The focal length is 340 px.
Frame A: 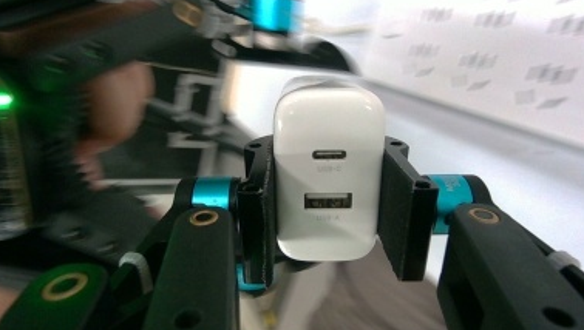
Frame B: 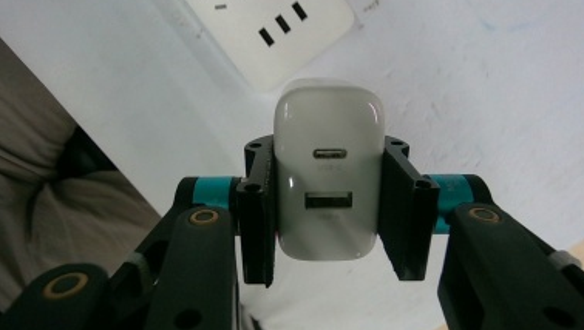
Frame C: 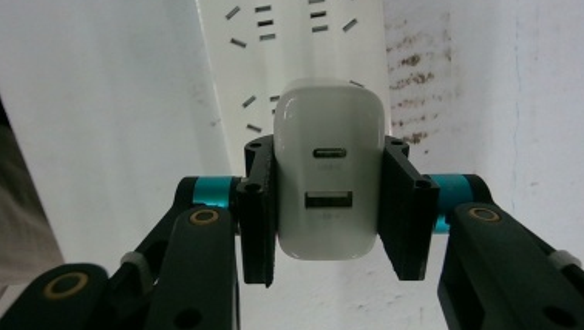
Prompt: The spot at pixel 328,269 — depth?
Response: 22.8 cm

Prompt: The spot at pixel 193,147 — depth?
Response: 20.4 cm

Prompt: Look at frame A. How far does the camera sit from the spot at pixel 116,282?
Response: 6.6 cm

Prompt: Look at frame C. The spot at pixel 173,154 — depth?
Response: 20.5 cm

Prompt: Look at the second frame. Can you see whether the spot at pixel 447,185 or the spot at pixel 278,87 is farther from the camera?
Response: the spot at pixel 278,87

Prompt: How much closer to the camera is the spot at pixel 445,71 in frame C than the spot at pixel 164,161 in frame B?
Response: 8.3 cm

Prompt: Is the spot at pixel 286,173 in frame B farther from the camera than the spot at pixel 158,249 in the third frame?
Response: yes

